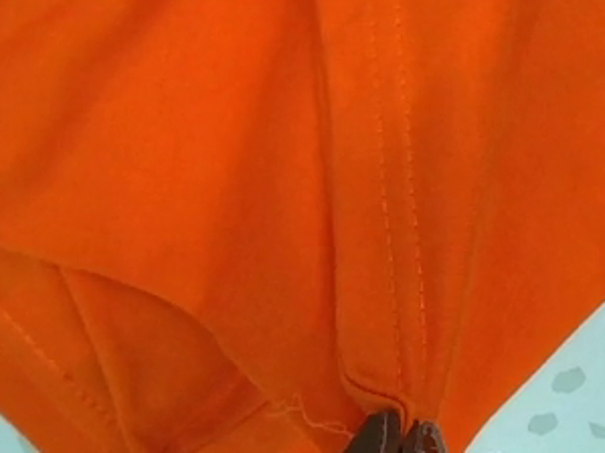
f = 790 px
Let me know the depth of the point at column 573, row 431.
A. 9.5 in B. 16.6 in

A.

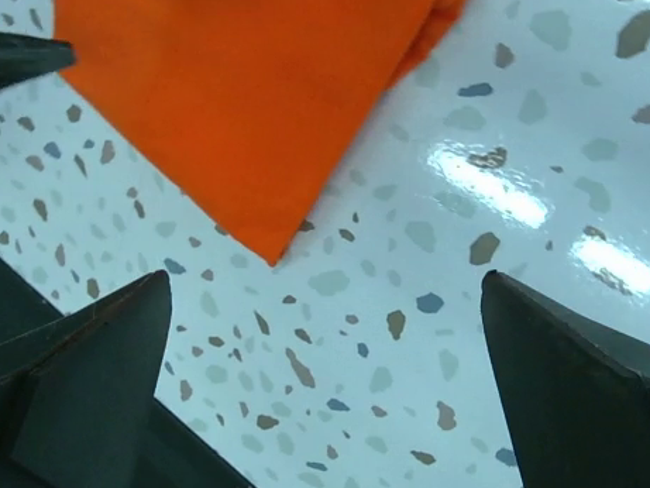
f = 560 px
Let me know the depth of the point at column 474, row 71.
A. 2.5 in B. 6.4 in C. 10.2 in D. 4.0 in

C.

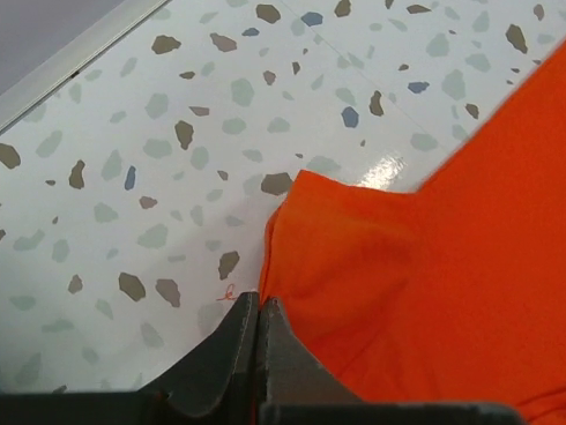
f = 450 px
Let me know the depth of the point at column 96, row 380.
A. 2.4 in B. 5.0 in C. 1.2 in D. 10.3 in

D.

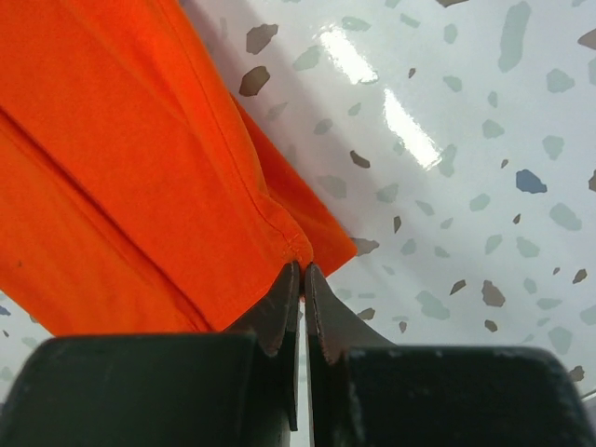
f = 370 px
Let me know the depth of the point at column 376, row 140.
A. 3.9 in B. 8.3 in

B.

